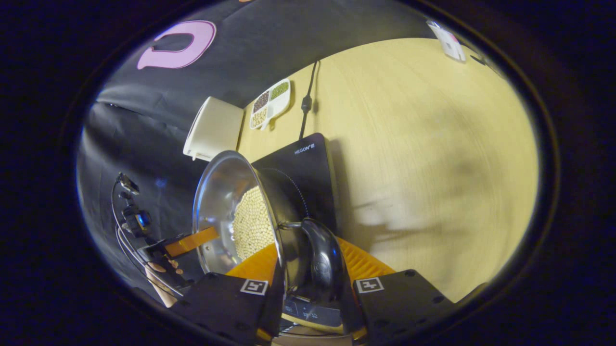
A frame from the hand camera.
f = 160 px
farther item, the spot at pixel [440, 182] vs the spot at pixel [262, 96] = spot at pixel [262, 96]
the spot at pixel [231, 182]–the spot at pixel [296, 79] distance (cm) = 36.6
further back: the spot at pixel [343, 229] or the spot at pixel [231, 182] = spot at pixel [231, 182]
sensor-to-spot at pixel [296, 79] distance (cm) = 36.3
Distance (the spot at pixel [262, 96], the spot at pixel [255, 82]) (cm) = 6.7
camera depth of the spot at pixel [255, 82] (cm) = 39.8
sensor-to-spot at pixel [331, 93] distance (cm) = 27.6
